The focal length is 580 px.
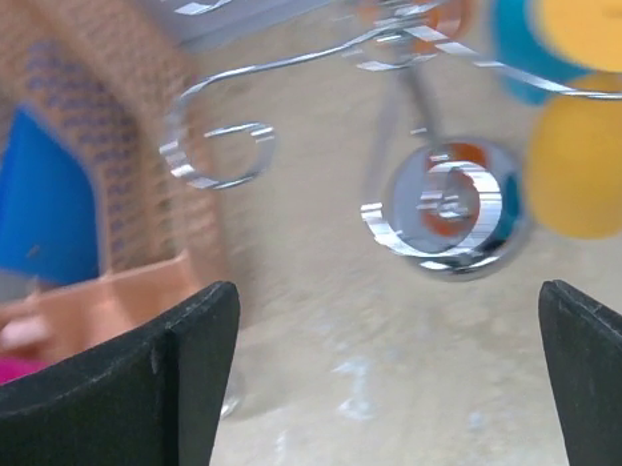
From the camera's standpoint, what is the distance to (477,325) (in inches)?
21.06

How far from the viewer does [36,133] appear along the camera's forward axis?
1.866 ft

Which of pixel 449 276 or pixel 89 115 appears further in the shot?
pixel 89 115

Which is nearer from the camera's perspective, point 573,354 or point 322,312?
point 573,354

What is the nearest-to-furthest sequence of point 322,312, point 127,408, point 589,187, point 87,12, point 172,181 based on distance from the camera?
point 127,408 → point 589,187 → point 87,12 → point 322,312 → point 172,181

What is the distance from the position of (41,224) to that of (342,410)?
0.328m

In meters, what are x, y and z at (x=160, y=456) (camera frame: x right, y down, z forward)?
(-0.026, 0.039, 0.104)

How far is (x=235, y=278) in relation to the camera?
2.072ft

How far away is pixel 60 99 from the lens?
1.926 ft

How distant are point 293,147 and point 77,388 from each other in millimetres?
579

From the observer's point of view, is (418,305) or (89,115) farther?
(89,115)

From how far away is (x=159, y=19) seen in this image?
0.681 meters

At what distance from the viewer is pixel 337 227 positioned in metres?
0.609

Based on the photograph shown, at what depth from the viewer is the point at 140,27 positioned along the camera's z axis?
60.2 cm

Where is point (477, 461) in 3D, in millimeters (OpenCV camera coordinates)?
(150, 206, 505)

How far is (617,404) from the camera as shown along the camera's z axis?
0.305ft

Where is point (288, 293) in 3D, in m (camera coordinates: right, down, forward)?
(-0.021, 0.063, 0.607)

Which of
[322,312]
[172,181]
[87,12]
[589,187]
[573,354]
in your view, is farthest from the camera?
[172,181]

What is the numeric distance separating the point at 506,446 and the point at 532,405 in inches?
1.71

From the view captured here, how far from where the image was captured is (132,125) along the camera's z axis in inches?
27.47

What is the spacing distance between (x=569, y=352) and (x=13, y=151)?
0.543 metres

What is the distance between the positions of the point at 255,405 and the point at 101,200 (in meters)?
0.254

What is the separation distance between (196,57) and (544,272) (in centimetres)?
47.7
